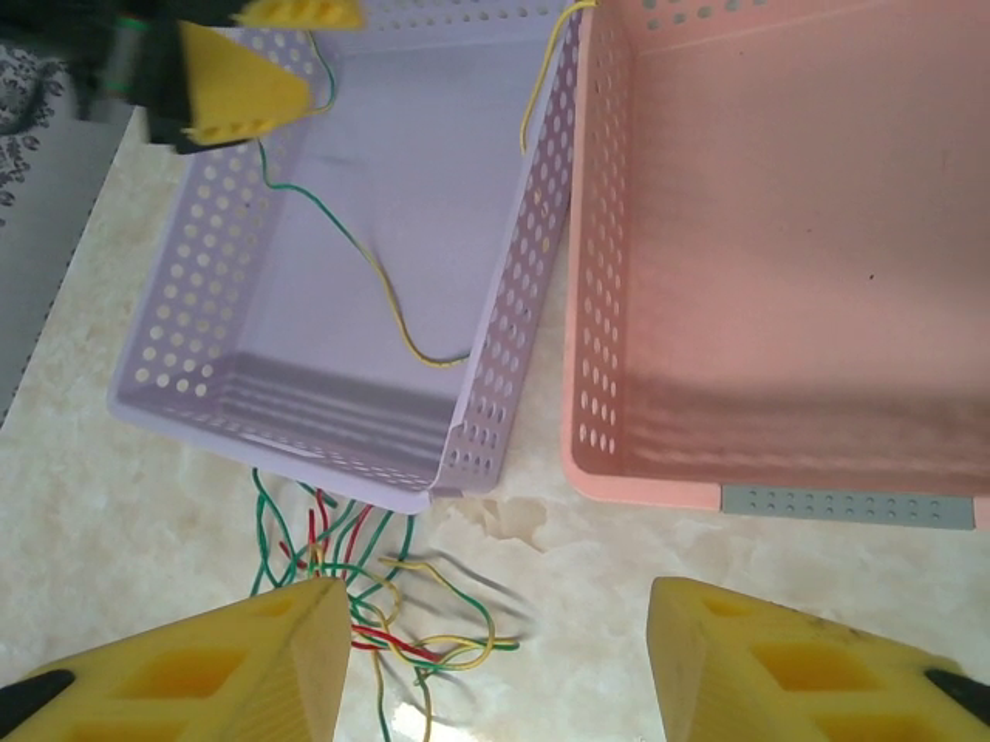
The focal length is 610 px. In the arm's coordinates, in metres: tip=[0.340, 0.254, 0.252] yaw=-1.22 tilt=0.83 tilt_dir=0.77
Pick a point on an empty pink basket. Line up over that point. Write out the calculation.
Empty pink basket: at (774, 232)
Going straight down, the gripper lands at: (690, 573)
Gap right in the image ≈ 0.060 m
Gap up in the image ≈ 0.173 m
Image right, in the arm's axes = (cos(yaw), sin(yaw)) = (cos(-1.22), sin(-1.22)) = (0.344, -0.939)
Image up, in the arm's axes = (-sin(yaw), cos(yaw)) = (0.939, 0.344)
Move = gap right × image right + gap up × image up = 0.060 × (0.344, -0.939) + 0.173 × (0.939, 0.344) = (0.183, 0.003) m
Goal = tip + move = (0.340, 0.254) + (0.183, 0.003) = (0.523, 0.257) m
Length of the move = √(0.183² + 0.003²) = 0.183 m
Lined up to begin with (within 0.02 m)? 0.183 ≥ 0.02, so no
